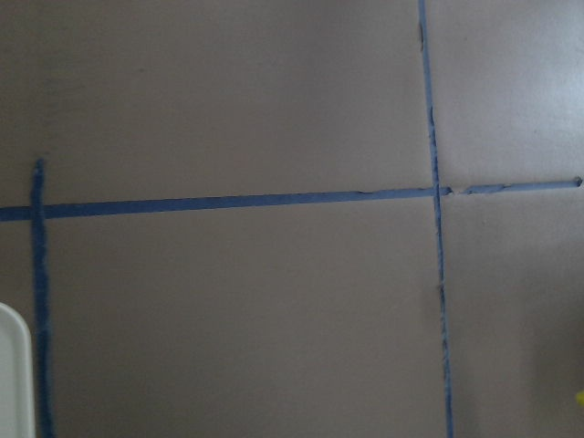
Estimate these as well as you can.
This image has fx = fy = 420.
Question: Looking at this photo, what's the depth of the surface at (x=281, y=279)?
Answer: It's roughly 39.4 cm from the lens.

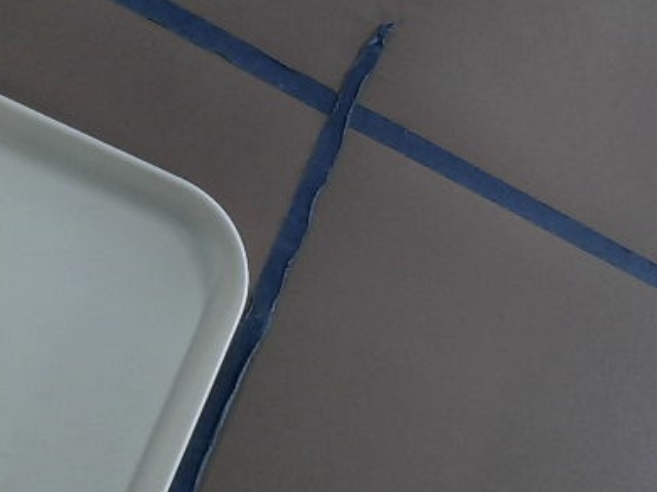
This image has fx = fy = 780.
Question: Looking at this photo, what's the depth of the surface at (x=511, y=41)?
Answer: It's roughly 32.3 cm from the lens.

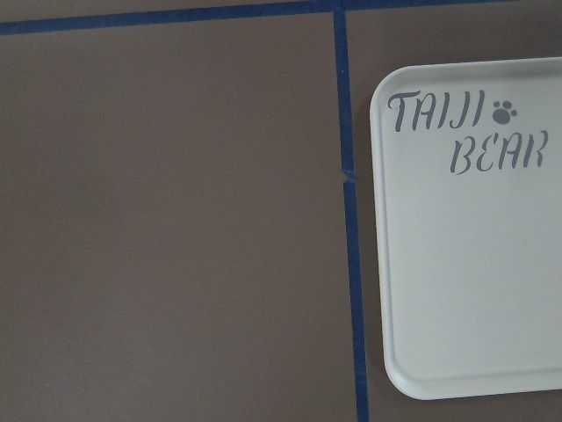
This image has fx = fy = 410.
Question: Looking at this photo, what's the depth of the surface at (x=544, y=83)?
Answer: It's roughly 32.6 cm from the lens.

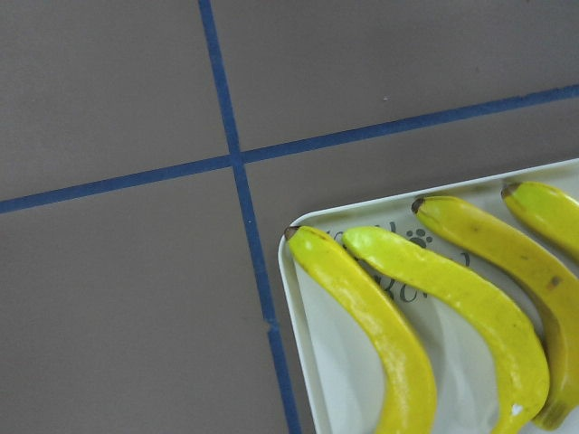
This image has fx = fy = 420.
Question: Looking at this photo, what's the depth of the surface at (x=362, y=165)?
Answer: It's roughly 33.8 cm from the lens.

